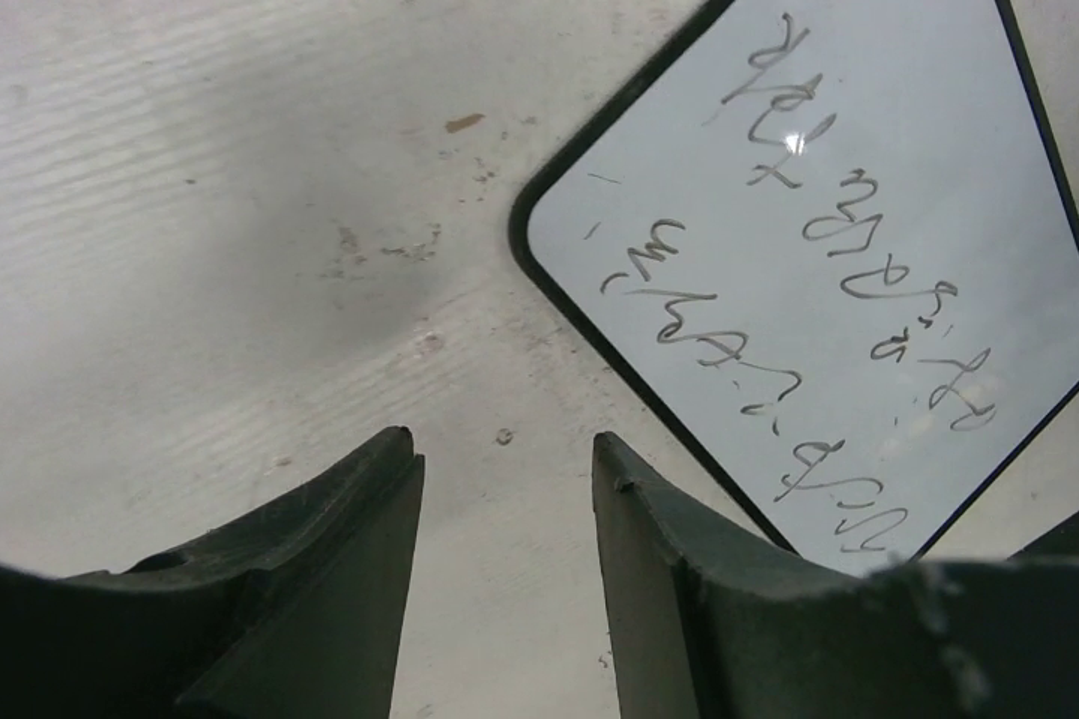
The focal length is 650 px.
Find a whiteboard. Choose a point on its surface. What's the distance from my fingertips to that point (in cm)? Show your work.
Where the fingertips would meet: at (501, 441), depth ≈ 14.9 cm
Whiteboard: at (795, 231), depth ≈ 25.7 cm
Ahead = object depth − fingertip depth = 25.7 − 14.9 = 10.8 cm
Right of the fingertips ≈ 11.3 cm
Down from the fingertips ≈ -7.1 cm
Total distance = √(ahead² + right² + down²) = √(10.8² + 11.3² + (-7.1)²) = 17.2 cm
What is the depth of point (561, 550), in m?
0.269
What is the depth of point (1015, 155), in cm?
28.4
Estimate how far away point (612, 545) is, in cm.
11.2
